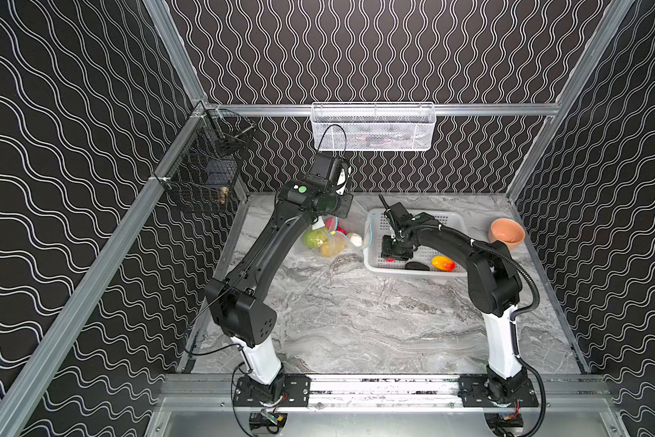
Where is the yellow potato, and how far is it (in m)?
(334, 241), 0.786 m
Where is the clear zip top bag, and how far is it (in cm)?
(342, 233), 81.6 cm
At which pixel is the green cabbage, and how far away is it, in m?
(312, 239), 0.996 m
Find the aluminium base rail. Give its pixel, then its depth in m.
(575, 393), 0.772 m
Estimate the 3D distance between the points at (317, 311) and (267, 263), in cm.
47.3
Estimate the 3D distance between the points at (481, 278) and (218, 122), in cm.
98.4
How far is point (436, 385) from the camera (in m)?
0.777
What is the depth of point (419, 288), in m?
0.959
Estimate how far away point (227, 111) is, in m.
0.935
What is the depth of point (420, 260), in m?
1.009
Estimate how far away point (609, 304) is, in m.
0.759
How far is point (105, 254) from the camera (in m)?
0.574
